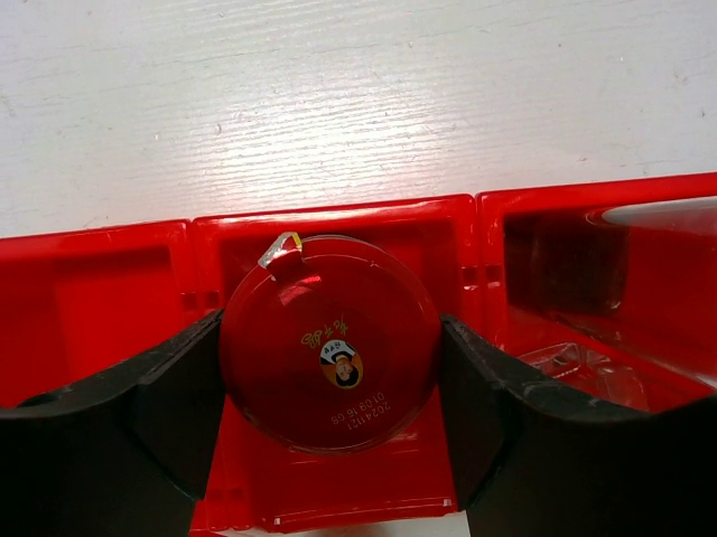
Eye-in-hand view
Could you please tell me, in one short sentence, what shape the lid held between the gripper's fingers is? The lid is round.
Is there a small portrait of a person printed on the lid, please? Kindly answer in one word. Yes
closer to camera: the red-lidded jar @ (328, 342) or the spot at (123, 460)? the spot at (123, 460)
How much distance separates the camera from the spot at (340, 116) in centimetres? 25.6 cm
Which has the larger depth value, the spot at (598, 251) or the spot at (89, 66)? the spot at (89, 66)
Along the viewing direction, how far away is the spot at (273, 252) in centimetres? 12.3 cm
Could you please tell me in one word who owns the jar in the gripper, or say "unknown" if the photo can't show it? Unknown
